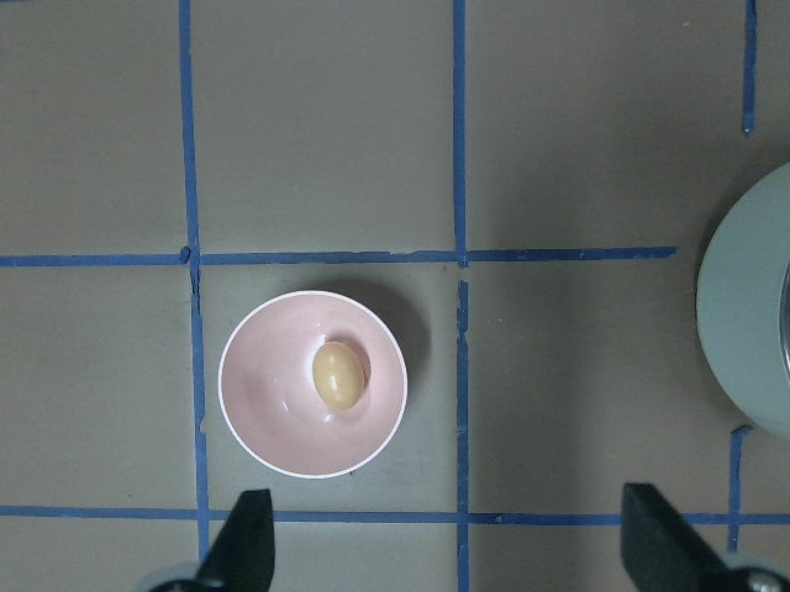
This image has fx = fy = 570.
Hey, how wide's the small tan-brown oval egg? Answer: 1.7 in
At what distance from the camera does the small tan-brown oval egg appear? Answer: 18.9 in
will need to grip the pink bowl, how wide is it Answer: 5.9 in
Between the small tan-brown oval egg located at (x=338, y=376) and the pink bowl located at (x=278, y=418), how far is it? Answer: 2.6 in
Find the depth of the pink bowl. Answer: 19.4 in
